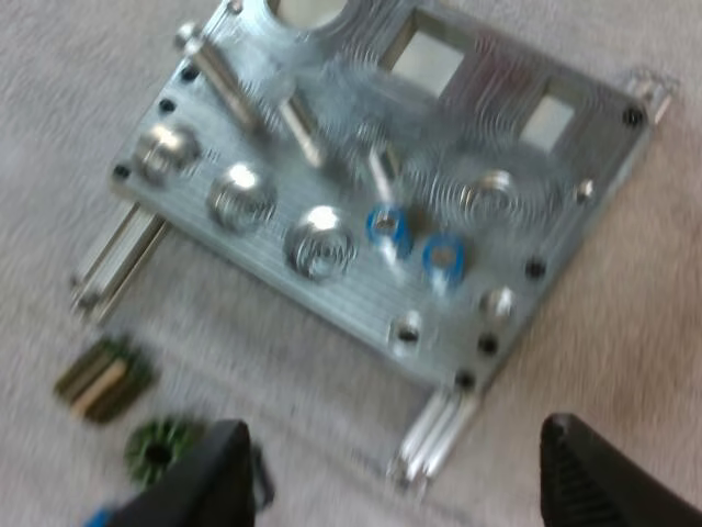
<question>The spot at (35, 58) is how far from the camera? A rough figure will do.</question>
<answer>46 cm</answer>
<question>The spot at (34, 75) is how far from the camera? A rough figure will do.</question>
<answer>46 cm</answer>
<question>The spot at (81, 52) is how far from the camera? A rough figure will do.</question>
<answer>46 cm</answer>
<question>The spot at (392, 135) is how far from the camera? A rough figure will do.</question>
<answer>36 cm</answer>
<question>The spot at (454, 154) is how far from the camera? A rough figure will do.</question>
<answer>35 cm</answer>
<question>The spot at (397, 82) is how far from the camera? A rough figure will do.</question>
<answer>36 cm</answer>
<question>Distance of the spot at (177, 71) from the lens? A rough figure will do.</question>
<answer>38 cm</answer>
